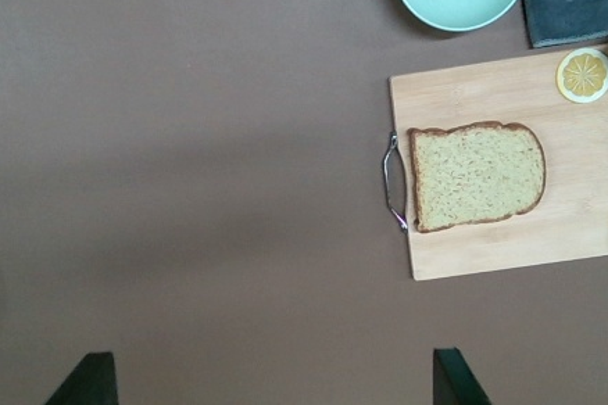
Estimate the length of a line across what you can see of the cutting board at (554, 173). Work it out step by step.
Actual span ~ 23.8 cm
Endpoints: (540, 53), (565, 259)
Apparent span = sqrt((565 - 540)**2 + (259 - 53)**2) = 208 px
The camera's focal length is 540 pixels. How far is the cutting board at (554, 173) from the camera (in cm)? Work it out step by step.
Distance from the camera = focal length * actual span / apparent span = 540 * 23.8 / 208 = 61.8 cm
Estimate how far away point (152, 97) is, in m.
0.589
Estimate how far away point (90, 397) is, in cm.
13.2
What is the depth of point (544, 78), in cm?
57.5
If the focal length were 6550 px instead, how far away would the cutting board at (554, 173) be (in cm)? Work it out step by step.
Distance from the camera = focal length * actual span / apparent span = 6550 * 23.8 / 208 = 749.5 cm
